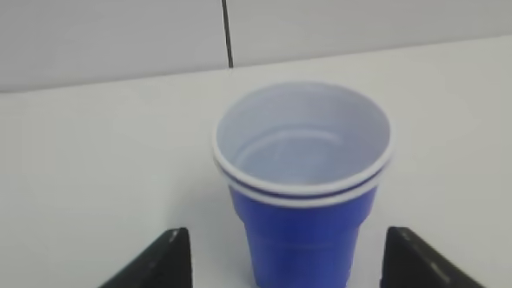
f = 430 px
Along the line the hand is pointing, how far ahead of the fingertips does the blue paper cup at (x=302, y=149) lie?
94mm
Sideways distance, fingertips to the blue paper cup?
Right 9mm
